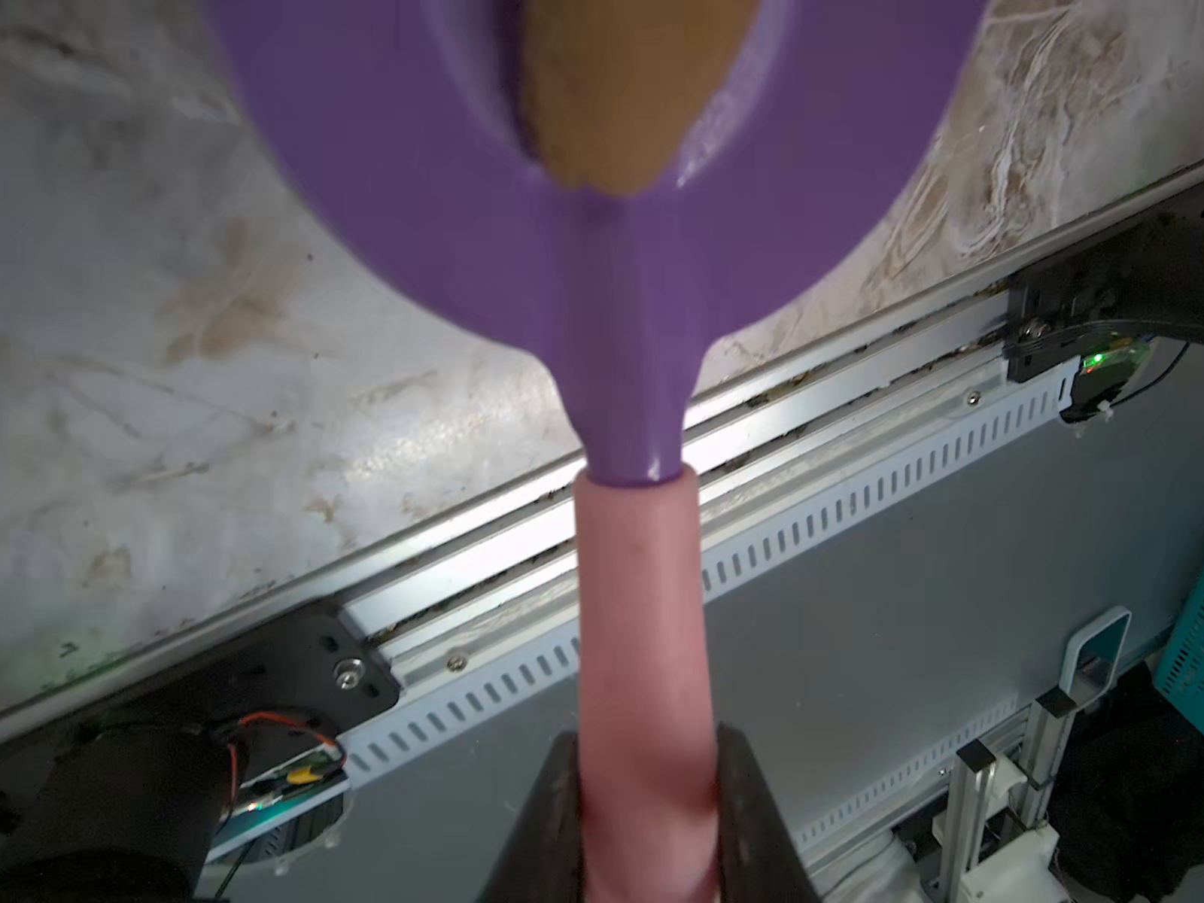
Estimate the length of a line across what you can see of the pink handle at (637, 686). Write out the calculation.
Actual size ≈ 1.9 cm
Opposite edges: (579, 687), (709, 685)
Size in pixels = √((709 − 579)² + (687 − 685)²) = 130 px
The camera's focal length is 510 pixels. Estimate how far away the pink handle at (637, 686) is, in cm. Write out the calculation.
Distance = focal length × actual size / size in pixels = 510 × 1.9 / 130 = 7.5 cm
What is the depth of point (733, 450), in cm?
28.7
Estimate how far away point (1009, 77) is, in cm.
25.1
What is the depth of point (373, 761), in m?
0.286
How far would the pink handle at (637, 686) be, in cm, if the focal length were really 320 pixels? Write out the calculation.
Distance = focal length × actual size / size in pixels = 320 × 1.9 / 130 = 4.7 cm
